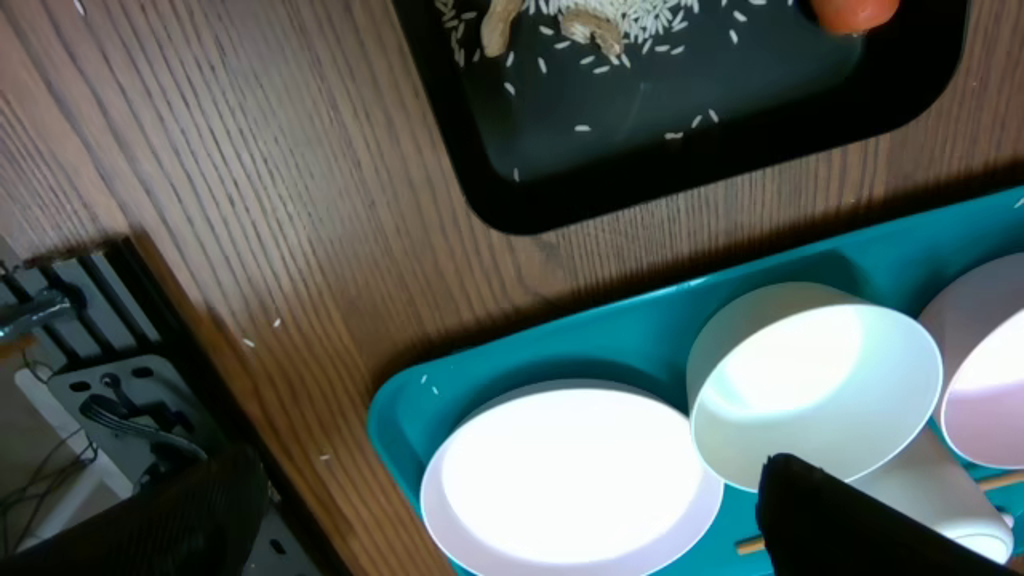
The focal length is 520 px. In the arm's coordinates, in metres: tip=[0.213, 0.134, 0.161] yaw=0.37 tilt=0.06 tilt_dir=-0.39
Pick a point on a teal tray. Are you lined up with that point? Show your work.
Teal tray: at (620, 343)
Where the gripper would land: (498, 210)
Gap right in the picture ≈ 0.068 m
Gap up in the picture ≈ -0.087 m
Picture right, in the arm's axes = (cos(yaw), sin(yaw)) = (cos(0.37), sin(0.37)) = (0.932, 0.362)
Picture up, in the arm's axes = (-sin(yaw), cos(yaw)) = (-0.362, 0.932)
Move = gap right * picture right + gap up * picture up = 0.068 * (0.932, 0.362) + (-0.087) * (-0.362, 0.932) = (0.095, -0.056) m
Target = tip + move = (0.213, 0.134) + (0.095, -0.056) = (0.308, 0.078) m
Distance to move = sqrt(0.095^2 + (-0.056)^2) = 0.110 m
Lined up (within 0.02 m)? 0.110 >= 0.02, so no
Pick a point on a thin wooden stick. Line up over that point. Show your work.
Thin wooden stick: at (744, 549)
Where the gripper would land: (498, 210)
Gap right in the picture ≈ 0.178 m
Gap up in the picture ≈ -0.268 m
Picture right, in the arm's axes = (cos(yaw), sin(yaw)) = (cos(0.37), sin(0.37)) = (0.932, 0.362)
Picture up, in the arm's axes = (-sin(yaw), cos(yaw)) = (-0.362, 0.932)
Move = gap right * picture right + gap up * picture up = 0.178 * (0.932, 0.362) + (-0.268) * (-0.362, 0.932) = (0.263, -0.185) m
Target = tip + move = (0.213, 0.134) + (0.263, -0.185) = (0.476, -0.051) m
Distance to move = sqrt(0.263^2 + (-0.185)^2) = 0.322 m
Lined up already (within 0.02 m)? 0.322 >= 0.02, so no
